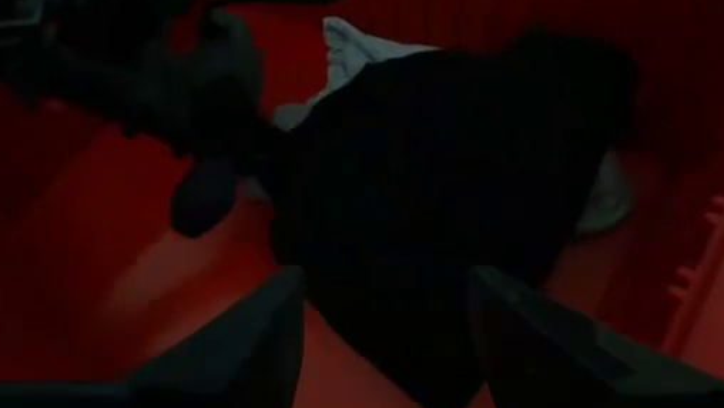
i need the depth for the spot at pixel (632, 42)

The spot at pixel (632, 42) sits about 12.4 in away.

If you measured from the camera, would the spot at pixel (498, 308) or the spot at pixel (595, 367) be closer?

The spot at pixel (595, 367) sits closer.

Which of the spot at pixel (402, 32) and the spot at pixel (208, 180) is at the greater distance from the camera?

The spot at pixel (402, 32) is the farther one.

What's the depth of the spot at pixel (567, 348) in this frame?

The camera is 2.7 in from the spot at pixel (567, 348).

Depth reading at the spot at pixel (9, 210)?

I'd say 18.1 in.

